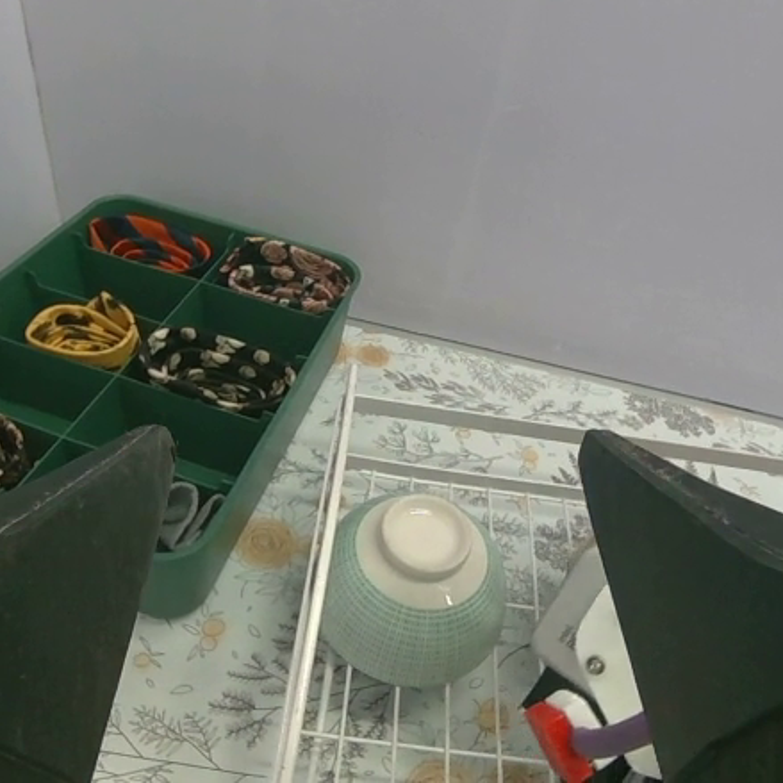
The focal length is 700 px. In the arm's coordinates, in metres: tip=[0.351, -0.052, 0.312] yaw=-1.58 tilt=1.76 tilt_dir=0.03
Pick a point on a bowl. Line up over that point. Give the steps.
Bowl: pixel (418, 582)
Where the gripper would land: (300, 741)
Error right in the image ≈ 0.054 m
Error up in the image ≈ 0.097 m
Image right, in the arm's axes = (cos(yaw), sin(yaw)) = (cos(-1.58), sin(-1.58)) = (-0.009, -1.000)
Image up, in the arm's axes = (-sin(yaw), cos(yaw)) = (1.000, -0.009)
Move = error right × image right + error up × image up = 0.054 × (-0.009, -1.000) + 0.097 × (1.000, -0.009) = (0.097, -0.055) m
Goal = tip + move = (0.351, -0.052) + (0.097, -0.055) = (0.448, -0.107) m
Length of the move = √(0.097² + (-0.055)²) = 0.112 m
Lined up to begin with (within 0.02 m)? 0.112 ≥ 0.02, so no
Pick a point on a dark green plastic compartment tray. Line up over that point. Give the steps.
Dark green plastic compartment tray: pixel (88, 409)
Where the gripper would land: (300, 741)
Error right in the image ≈ -0.146 m
Error up in the image ≈ 0.211 m
Image right, in the arm's axes = (cos(yaw), sin(yaw)) = (cos(-1.58), sin(-1.58)) = (-0.009, -1.000)
Image up, in the arm's axes = (-sin(yaw), cos(yaw)) = (1.000, -0.009)
Move = error right × image right + error up × image up = -0.146 × (-0.009, -1.000) + 0.211 × (1.000, -0.009) = (0.212, 0.144) m
Goal = tip + move = (0.351, -0.052) + (0.212, 0.144) = (0.563, 0.092) m
Length of the move = √(0.212² + 0.144²) = 0.256 m
Lined up to begin with (within 0.02 m)? 0.256 ≥ 0.02, so no
